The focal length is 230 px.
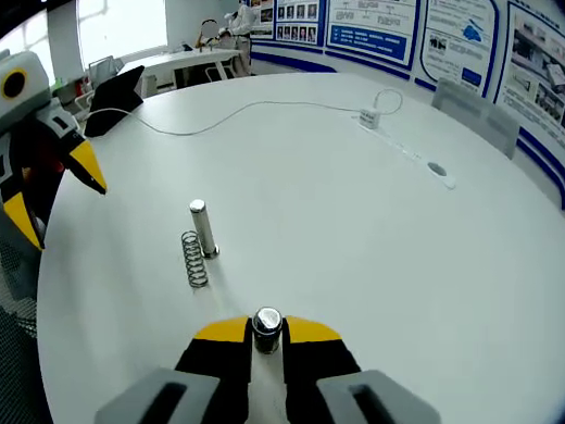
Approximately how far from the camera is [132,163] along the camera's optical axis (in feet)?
0.956

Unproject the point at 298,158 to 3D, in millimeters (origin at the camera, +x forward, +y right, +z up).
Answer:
(313, 22, 75)

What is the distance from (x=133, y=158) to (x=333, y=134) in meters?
0.339

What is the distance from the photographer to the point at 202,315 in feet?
0.497

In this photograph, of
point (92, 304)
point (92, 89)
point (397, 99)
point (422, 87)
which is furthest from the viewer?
point (92, 89)

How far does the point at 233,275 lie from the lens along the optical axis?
0.179m

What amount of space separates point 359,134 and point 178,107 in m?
0.415

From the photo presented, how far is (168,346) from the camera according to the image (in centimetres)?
13.0

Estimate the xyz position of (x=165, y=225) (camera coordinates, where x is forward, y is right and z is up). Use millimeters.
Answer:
(211, -118, -14)

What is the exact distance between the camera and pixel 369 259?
199 millimetres

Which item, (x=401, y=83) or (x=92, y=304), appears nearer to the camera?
(x=92, y=304)

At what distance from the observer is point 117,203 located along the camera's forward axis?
22.8cm

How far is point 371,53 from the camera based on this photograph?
1.842 meters

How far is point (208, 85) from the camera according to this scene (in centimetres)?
62.8

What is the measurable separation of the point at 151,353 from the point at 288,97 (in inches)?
22.73

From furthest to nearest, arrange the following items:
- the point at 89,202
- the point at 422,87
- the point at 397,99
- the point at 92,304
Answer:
the point at 422,87 → the point at 397,99 → the point at 89,202 → the point at 92,304

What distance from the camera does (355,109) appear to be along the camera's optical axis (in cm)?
50.7

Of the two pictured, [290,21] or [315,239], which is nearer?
[315,239]

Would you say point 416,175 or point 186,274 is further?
point 416,175

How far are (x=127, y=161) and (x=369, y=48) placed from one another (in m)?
2.503

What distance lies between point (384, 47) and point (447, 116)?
166.4 cm

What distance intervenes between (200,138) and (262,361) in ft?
1.093

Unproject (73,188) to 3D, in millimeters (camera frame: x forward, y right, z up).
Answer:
(243, -322, 36)
